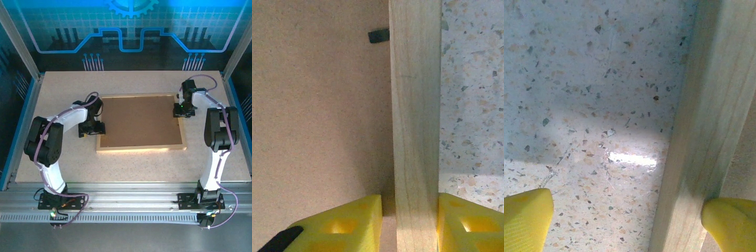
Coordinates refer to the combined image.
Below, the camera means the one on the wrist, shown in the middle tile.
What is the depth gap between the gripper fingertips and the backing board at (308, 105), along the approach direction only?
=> 1.3 in
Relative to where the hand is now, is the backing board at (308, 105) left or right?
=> Left
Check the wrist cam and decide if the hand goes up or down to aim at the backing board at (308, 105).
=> Up
